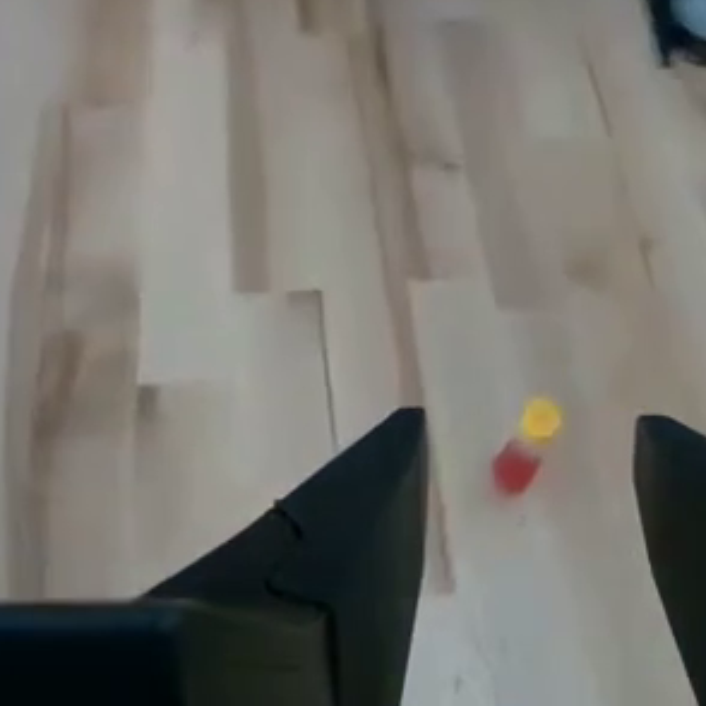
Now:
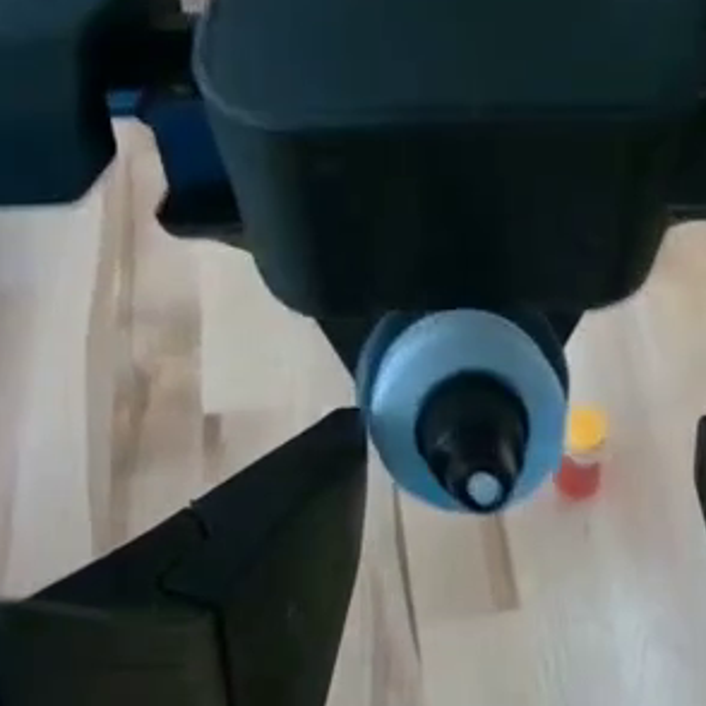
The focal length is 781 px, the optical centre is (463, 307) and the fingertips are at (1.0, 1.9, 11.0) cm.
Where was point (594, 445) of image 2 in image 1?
[545, 439]
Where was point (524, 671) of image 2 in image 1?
[459, 654]
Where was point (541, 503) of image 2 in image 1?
[479, 492]
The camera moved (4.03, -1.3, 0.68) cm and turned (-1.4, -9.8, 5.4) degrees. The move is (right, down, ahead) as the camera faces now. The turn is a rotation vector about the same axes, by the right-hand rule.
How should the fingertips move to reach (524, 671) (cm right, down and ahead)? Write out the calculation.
Same point in image 1: (459, 654)
Lens distortion: small
Corrected for the turn = (459, 654) rotated by (1.4, 9.8, -5.4) degrees = (625, 630)
Disparity in x = 625 - 524 = 101 px
Pixels from centre = 625 - 463 = 162 px
Depth = (focal length * move right - pixels from centre * move ahead) / disparity = (781 * 4.03 - 162 * 0.68) / 101 = (3147.43 - 110.16) / 101 = 3037.27 / 101 = 30.1 cm
Right of the camera = (x - centre x) * depth / focal length = (524 - 463) * 30.1 / 781 = 2.4 cm
Down from the camera = (y - centre y) * depth / focal length = (671 - 307) * 30.1 / 781 = 14.0 cm
From the fingertips = (right, down, depth) - fingertips = (2.4, 14.0, 30.1) - (1.0, 1.9, 11.0) = (1.4, 12.1, 19.1) cm
Would closing now pinch that exact spot? no
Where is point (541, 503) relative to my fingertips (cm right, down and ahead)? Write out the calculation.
Same point in image 1: (479, 492)
Lens distortion: small
Corrected for the turn = (479, 492) rotated by (1.4, 9.8, -5.4) degrees = (631, 467)
Disparity in x = 631 - 541 = 90 px
Pixels from centre = 631 - 463 = 168 px
Depth = (focal length * move right - pixels from centre * move ahead) / disparity = (781 * 4.03 - 168 * 0.68) / 90 = (3147.43 - 114.24) / 90 = 3033.19 / 90 = 33.7 cm
Right of the camera = (x - centre x) * depth / focal length = (541 - 463) * 33.7 / 781 = 3.4 cm
Down from the camera = (y - centre y) * depth / focal length = (503 - 307) * 33.7 / 781 = 8.5 cm
From the fingertips = (right, down, depth) - fingertips = (3.4, 8.5, 33.7) - (1.0, 1.9, 11.0) = (2.4, 6.6, 22.7) cm
Would closing now pinch that exact spot? no
